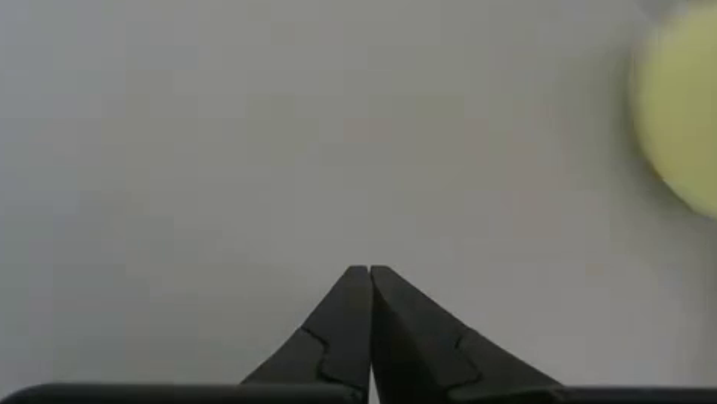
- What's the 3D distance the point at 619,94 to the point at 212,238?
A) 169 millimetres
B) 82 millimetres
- A) 169 millimetres
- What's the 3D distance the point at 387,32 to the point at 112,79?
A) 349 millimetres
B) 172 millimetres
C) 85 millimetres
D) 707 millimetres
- C) 85 millimetres
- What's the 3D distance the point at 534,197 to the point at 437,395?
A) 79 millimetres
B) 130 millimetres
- B) 130 millimetres
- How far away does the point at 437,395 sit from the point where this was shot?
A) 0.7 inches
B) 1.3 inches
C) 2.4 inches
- C) 2.4 inches
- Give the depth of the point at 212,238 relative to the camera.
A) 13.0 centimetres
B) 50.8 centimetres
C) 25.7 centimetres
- A) 13.0 centimetres
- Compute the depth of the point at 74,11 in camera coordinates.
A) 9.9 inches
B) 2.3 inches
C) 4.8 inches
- C) 4.8 inches
